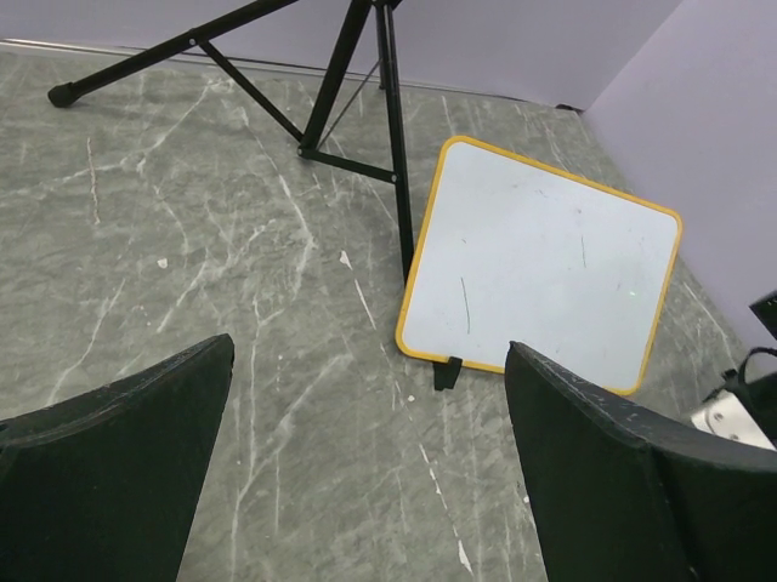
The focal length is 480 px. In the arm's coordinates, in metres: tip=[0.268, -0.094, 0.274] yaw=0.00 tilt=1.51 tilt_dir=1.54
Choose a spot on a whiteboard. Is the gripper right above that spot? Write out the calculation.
Whiteboard: pixel (540, 257)
Going straight down, the gripper lands at: (245, 510)
Error right in the image ≈ 0.235 m
Error up in the image ≈ 0.238 m
Image right, in the arm's axes = (cos(yaw), sin(yaw)) = (cos(0.00), sin(0.00)) = (1.000, 0.000)
Image up, in the arm's axes = (-sin(yaw), cos(yaw)) = (0.000, 1.000)
Move = error right × image right + error up × image up = 0.235 × (1.000, 0.000) + 0.238 × (0.000, 1.000) = (0.235, 0.238) m
Target = tip + move = (0.268, -0.094) + (0.235, 0.238) = (0.503, 0.144) m
Length of the move = √(0.235² + 0.238²) = 0.334 m
Lined up (within 0.02 m)? 0.334 ≥ 0.02, so no
